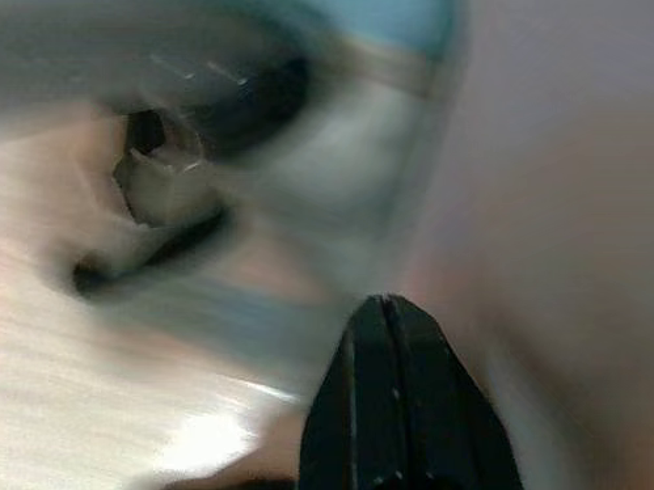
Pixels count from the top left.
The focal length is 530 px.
1. Quick check: how far is pixel x=509, y=488 from pixel x=365, y=410? Give it in metres. Leave out the unit.
0.02
2. Please report the distance between the lens and pixel x=365, y=410. Give it in metres. Leave out the unit.
0.07
3. i need the depth for pixel x=306, y=480
Give it in metres. Leave out the unit.
0.07
4. How far does the camera sit from pixel x=325, y=426? Give it in metres. Leave out the unit.
0.07
5. depth from camera for pixel x=498, y=465
Give it in metres. Leave out the unit.
0.07
6. So how far away from us is pixel x=509, y=488 in this picture? Give it in metres. Leave out the unit.
0.07
